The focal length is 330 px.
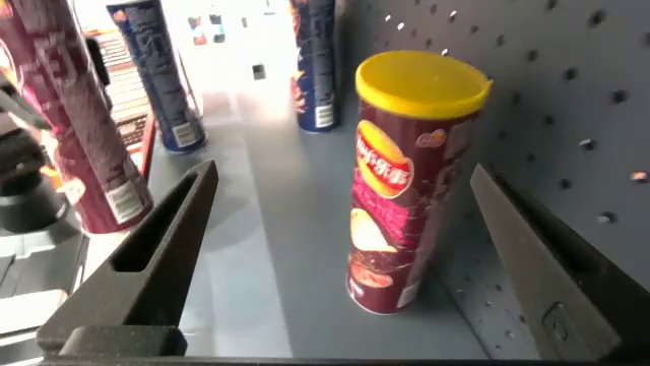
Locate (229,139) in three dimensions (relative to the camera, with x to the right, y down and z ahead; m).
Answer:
(-0.140, -0.064, 0.501)

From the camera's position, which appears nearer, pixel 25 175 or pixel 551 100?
pixel 551 100

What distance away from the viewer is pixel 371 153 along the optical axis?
197mm

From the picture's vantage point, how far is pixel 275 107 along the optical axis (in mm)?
563

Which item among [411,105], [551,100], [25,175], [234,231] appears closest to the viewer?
[411,105]

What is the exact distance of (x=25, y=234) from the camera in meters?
0.49

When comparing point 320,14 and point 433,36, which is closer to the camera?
point 433,36

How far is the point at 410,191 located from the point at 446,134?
41mm

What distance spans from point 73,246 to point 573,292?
0.62m

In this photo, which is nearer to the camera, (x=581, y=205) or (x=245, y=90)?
(x=581, y=205)

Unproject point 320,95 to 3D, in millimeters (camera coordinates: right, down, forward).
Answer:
(-2, -117, 446)

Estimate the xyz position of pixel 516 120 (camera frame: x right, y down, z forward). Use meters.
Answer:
(0.139, -0.044, 0.237)

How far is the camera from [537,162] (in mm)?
221

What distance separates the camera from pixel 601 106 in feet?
0.61

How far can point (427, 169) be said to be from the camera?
0.18 m

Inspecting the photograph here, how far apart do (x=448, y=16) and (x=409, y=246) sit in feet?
0.63

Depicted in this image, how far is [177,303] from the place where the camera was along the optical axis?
0.289 ft

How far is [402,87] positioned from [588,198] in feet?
0.41

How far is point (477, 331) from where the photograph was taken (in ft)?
0.96

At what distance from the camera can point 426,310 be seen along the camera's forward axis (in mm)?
307

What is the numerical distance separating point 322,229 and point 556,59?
258mm

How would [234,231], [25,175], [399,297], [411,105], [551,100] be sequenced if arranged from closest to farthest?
1. [411,105]
2. [551,100]
3. [399,297]
4. [234,231]
5. [25,175]

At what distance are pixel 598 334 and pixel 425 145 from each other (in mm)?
119
